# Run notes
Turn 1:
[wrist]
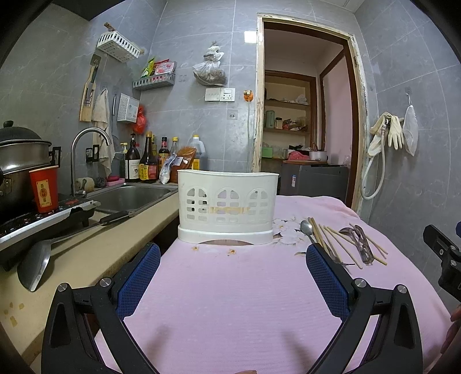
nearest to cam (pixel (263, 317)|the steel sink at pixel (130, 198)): pixel (263, 317)
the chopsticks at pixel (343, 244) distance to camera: 31 centimetres
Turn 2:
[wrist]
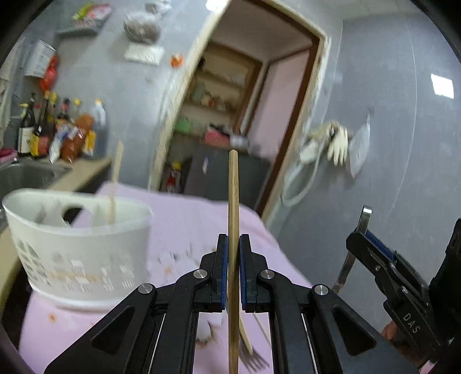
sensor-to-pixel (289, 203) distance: 97 centimetres
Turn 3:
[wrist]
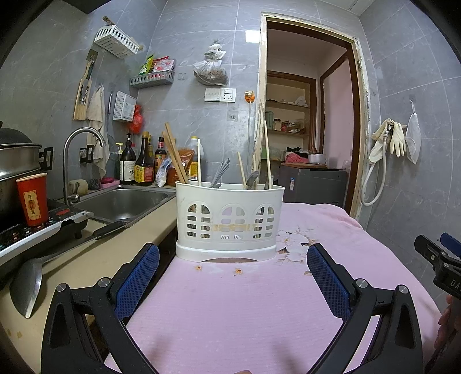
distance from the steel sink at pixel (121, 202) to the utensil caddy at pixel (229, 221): 67 centimetres
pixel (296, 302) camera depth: 19 centimetres
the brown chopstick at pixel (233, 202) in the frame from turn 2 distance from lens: 14 centimetres
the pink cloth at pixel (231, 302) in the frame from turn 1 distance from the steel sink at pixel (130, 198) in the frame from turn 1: 78 centimetres
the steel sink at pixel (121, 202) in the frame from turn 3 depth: 71 centimetres
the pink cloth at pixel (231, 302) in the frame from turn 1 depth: 17 centimetres
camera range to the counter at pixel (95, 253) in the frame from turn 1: 22 centimetres
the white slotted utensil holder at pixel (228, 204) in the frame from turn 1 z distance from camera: 30 centimetres
